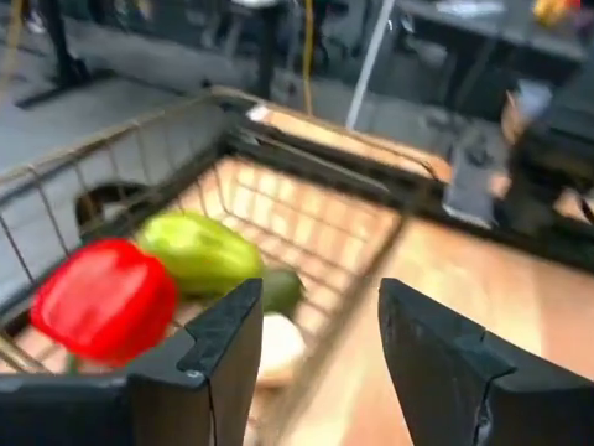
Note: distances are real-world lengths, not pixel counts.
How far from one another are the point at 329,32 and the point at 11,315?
10.225 feet

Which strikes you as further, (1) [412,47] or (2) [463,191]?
(1) [412,47]

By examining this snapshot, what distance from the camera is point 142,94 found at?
2.59 m

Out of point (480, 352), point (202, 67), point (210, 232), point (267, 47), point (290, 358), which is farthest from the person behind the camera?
point (202, 67)

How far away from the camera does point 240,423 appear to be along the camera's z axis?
0.251 feet

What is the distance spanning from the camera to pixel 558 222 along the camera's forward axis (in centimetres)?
46.6

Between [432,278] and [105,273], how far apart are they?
0.30 metres

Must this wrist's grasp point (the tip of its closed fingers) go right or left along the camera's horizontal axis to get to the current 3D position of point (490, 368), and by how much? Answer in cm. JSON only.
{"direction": "right", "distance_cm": 2.2}

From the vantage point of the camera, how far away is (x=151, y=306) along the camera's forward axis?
0.853 feet

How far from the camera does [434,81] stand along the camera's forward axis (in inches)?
117.63

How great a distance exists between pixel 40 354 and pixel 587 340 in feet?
1.49

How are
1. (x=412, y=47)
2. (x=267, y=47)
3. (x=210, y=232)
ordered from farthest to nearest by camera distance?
(x=267, y=47), (x=412, y=47), (x=210, y=232)

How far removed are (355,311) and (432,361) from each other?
0.28 m

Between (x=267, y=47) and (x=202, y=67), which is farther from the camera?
(x=202, y=67)

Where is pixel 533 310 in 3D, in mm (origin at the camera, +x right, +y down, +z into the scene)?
(226, 83, 384)

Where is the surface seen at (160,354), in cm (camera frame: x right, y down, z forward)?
(-2.2, 2.1, 6.3)

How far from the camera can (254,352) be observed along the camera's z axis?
86 millimetres

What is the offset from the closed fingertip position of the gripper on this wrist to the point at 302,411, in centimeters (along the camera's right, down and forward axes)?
(-0.4, 11.0, 16.6)

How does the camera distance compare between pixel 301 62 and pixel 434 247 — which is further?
pixel 301 62

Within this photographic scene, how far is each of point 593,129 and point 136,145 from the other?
80.30 inches

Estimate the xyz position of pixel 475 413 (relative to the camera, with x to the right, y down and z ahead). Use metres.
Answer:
(0.028, 0.030, 0.063)

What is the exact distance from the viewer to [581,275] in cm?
43.5

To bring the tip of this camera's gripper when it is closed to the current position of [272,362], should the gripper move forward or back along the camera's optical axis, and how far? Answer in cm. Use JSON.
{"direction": "forward", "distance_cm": 16.2}

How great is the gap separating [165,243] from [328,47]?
121.54 inches

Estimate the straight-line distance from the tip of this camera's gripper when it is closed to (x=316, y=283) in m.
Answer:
0.27

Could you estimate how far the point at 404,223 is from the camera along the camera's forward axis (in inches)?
18.19

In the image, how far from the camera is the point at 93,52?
9.951ft
